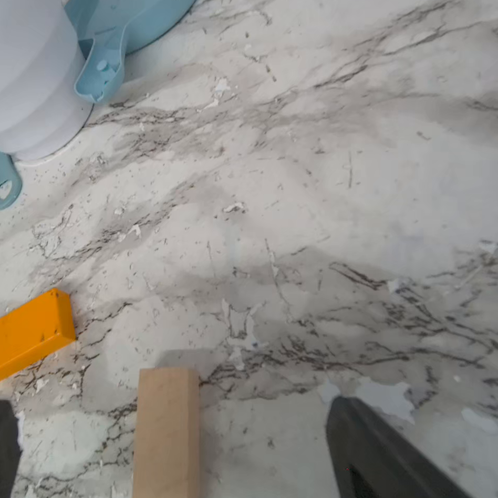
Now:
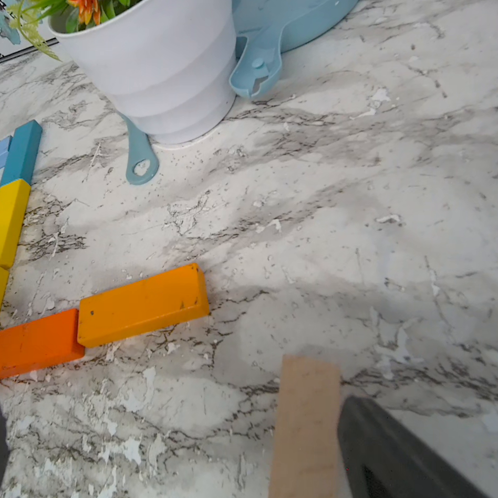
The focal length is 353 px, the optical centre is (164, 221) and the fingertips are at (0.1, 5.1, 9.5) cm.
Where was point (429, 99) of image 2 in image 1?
[262, 84]
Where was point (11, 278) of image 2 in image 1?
out of view
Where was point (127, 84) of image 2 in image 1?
out of view
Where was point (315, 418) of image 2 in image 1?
[169, 431]
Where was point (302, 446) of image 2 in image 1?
[158, 464]
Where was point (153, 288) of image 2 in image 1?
[13, 323]
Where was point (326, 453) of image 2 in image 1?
[180, 466]
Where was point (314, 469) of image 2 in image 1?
[170, 486]
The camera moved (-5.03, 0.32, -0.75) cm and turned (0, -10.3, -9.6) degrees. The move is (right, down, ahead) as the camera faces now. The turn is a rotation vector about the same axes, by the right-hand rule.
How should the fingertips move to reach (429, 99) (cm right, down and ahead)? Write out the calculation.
Same point in image 1: (262, 84)
Lens distortion: small
With the camera's turn undone = (262, 84) rotated by (0, 10.3, 9.6) degrees = (358, 99)
Shift in x = 358 - 429 = -71 px
Pixels from centre = 358 - 164 = 194 px
Depth = (focal length × move right - pixels from centre × move ahead) / shift = (353 × (-5.03) - 194 × (-0.75)) / (-71) = (-1775.59 - (-145.5)) / (-71) = -1630.09 / (-71) = 23.0 cm
Right of the camera ≈ 17.2 cm
Down from the camera ≈ -7.4 cm
From the fingertips = (right, down, depth) - fingertips = (17.2, -7.4, 23.0) - (0.1, 5.1, 9.5) = (17.1, -12.5, 13.5) cm
If I closed now, would that point be between the fingertips? no
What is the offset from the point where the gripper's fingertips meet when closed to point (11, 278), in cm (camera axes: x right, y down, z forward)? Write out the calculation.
Same point in image 1: out of view, so can't triangulate
Estimated depth ≈ 31.1 cm
Right of the camera ≈ -13.6 cm
Down from the camera ≈ 4.7 cm
From the fingertips = (right, down, depth) - fingertips = (-13.6, 4.7, 31.1) - (0.1, 5.1, 9.5) = (-13.7, -0.4, 21.6) cm
If I closed now, would that point be between the fingertips? no
